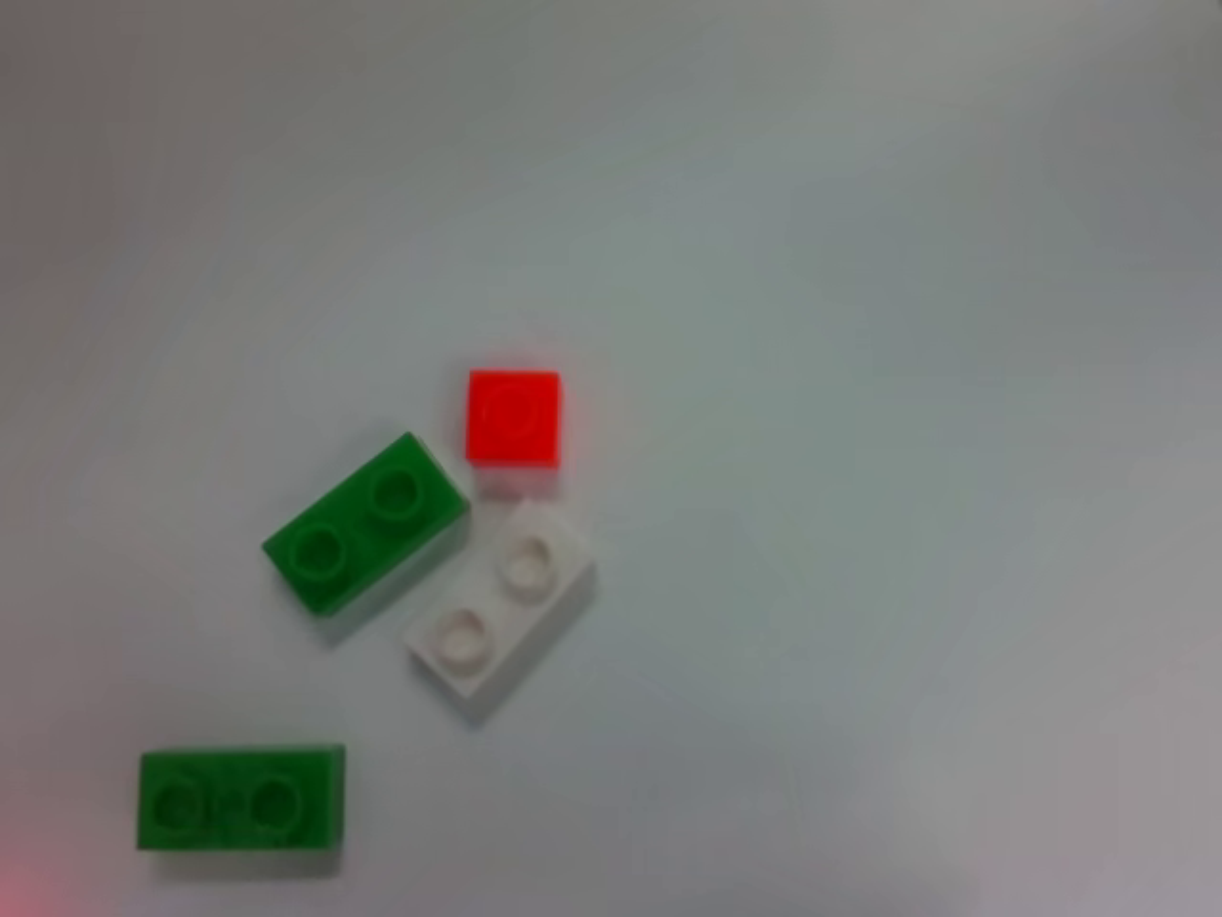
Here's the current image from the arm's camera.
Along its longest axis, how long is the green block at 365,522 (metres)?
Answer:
0.031
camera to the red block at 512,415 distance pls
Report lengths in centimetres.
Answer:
19.5
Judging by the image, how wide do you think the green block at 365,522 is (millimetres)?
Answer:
16
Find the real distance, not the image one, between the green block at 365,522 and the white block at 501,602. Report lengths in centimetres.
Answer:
2.6
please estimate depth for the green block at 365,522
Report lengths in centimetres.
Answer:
19.3
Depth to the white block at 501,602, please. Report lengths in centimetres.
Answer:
19.0
